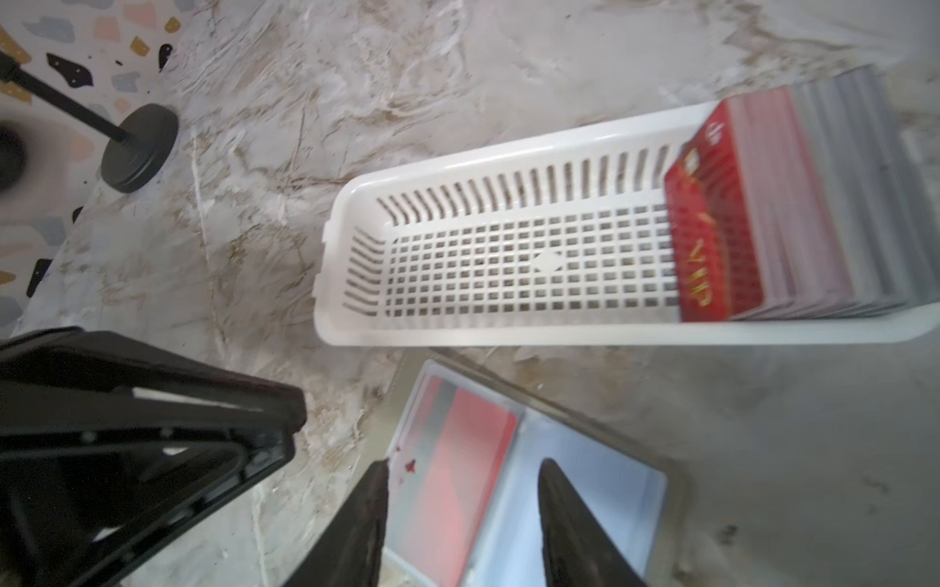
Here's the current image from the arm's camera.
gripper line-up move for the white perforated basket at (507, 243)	Right 3 cm, up 2 cm.
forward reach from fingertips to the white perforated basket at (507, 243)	14 cm.
